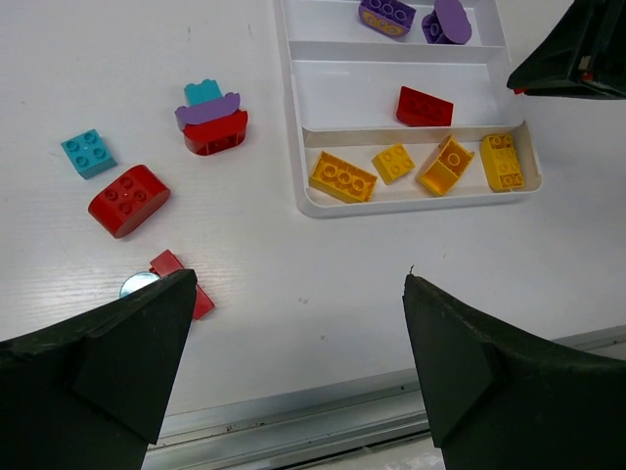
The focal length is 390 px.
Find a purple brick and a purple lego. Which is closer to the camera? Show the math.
Purple brick: at (207, 112), depth ≈ 35.5 cm
Purple lego: at (446, 24), depth ≈ 43.2 cm
Compare the depths: 35.5 < 43.2
Closer to the camera: purple brick
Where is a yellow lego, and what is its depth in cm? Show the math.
Pixel: (335, 176)
Edges: (315, 167), (371, 194)
Span in pixels = √((371 − 315)² + (194 − 167)²) = 62 px
Physical span ≈ 6.3 cm
Distance = focal length × physical span / span in pixels = 390 × 6.3 / 62 = 39.6 cm
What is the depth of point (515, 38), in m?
0.498
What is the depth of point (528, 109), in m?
0.482
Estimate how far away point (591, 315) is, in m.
0.452
